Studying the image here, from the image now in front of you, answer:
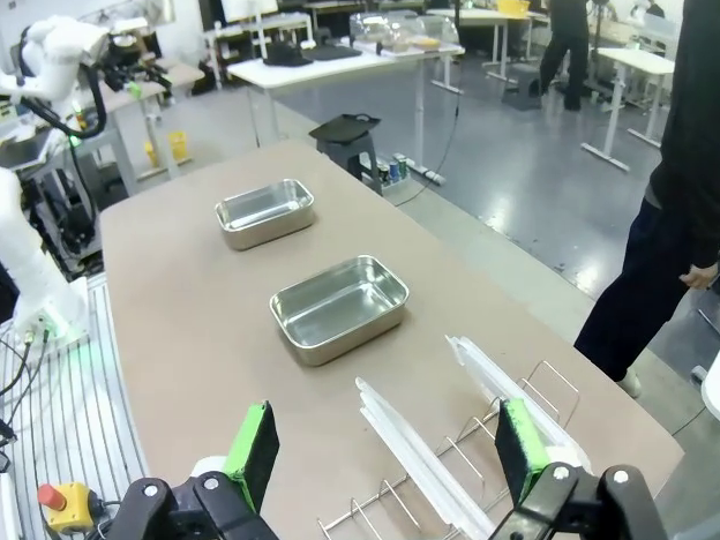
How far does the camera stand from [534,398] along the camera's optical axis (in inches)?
19.82

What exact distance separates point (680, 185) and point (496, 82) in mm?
4326

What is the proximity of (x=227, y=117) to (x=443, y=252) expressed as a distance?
12.716 ft

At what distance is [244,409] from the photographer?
0.524 meters

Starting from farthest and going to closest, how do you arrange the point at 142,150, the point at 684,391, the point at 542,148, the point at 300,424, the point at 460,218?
the point at 142,150 > the point at 542,148 > the point at 460,218 > the point at 684,391 > the point at 300,424

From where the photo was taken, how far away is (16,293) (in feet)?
5.870

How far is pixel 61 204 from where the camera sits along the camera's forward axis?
2.162 metres

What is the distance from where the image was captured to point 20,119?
2110mm

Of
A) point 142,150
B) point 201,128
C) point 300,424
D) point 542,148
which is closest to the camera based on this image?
point 300,424

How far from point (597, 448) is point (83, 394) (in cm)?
90.6

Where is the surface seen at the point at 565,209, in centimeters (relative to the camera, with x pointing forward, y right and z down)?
(241.1, 130.3, -39.0)

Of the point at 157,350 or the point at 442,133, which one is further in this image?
the point at 442,133

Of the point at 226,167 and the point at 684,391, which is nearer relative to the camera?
the point at 226,167

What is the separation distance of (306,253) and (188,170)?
275.6cm

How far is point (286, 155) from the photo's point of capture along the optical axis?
43.29 inches

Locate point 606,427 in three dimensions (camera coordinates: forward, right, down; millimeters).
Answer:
(455, 324, 204)

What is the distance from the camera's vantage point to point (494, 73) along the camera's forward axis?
4.639m

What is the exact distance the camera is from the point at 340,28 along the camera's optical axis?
17.510 feet

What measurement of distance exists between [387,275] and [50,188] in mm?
2540

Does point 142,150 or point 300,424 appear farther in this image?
point 142,150

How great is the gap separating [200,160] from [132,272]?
106.24 inches

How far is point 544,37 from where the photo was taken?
426.0 cm

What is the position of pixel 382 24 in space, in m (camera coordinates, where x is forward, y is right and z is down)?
(1.920, 0.118, -1.279)
